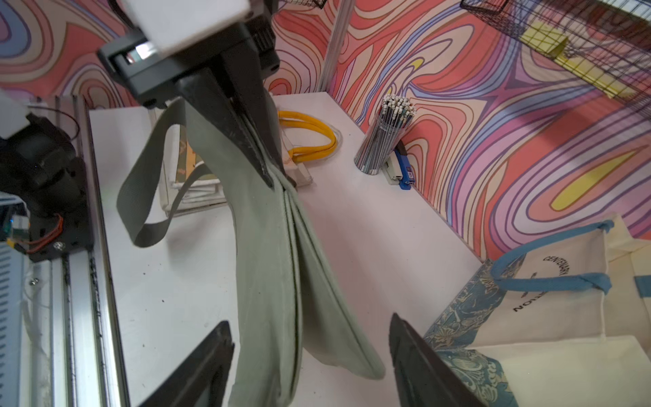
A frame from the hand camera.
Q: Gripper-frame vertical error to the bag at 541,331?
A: Down by 15.5 centimetres
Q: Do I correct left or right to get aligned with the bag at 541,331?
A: Right
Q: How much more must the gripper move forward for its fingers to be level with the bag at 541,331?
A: 11.5 centimetres
